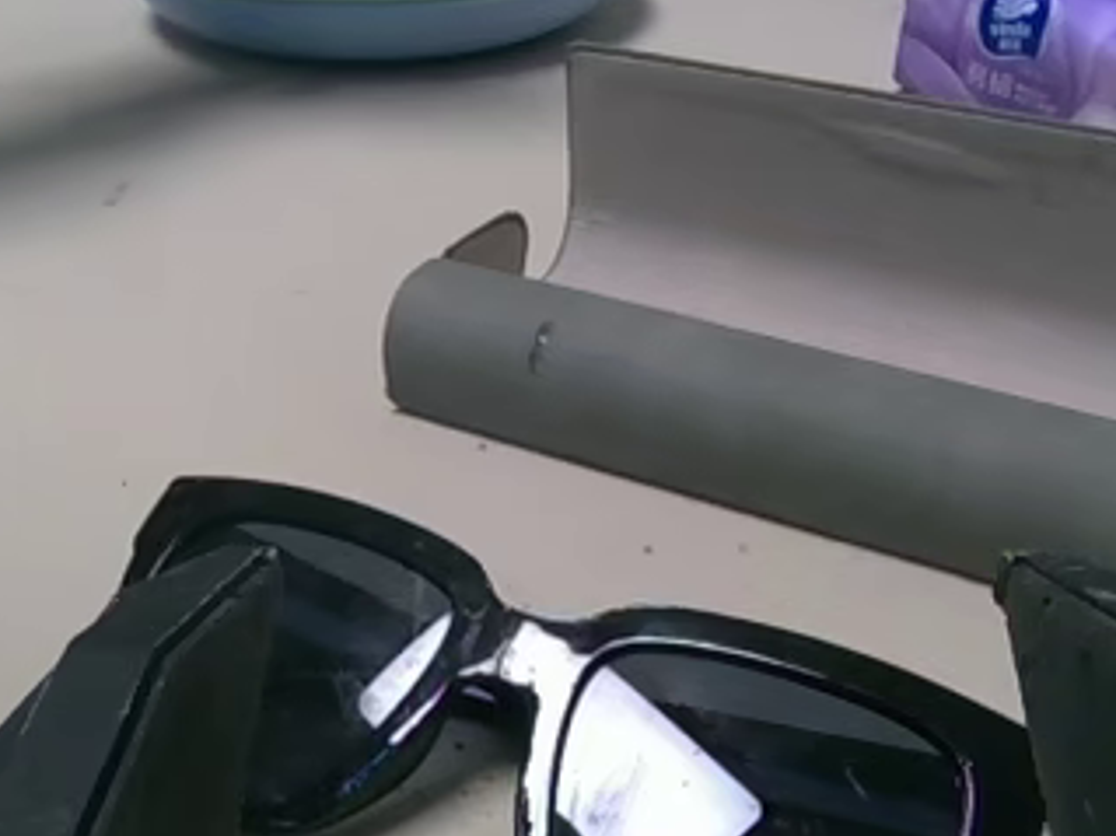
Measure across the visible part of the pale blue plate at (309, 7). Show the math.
Actual size ≈ 15.2 cm
Edge pixels: (152, 10), (597, 4)
Size in the image = √((597 - 152)² + (10 - 4)²) = 445 px
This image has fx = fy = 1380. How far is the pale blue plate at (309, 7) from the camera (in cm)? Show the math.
Distance = focal length · actual size / size in the image = 1380 · 15.2 / 445 = 47.1 cm
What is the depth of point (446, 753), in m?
0.200
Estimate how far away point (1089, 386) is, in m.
0.283
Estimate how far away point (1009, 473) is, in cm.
22.8
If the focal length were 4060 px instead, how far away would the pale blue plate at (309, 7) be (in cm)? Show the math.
Distance = focal length · actual size / size in the image = 4060 · 15.2 / 445 = 138.7 cm
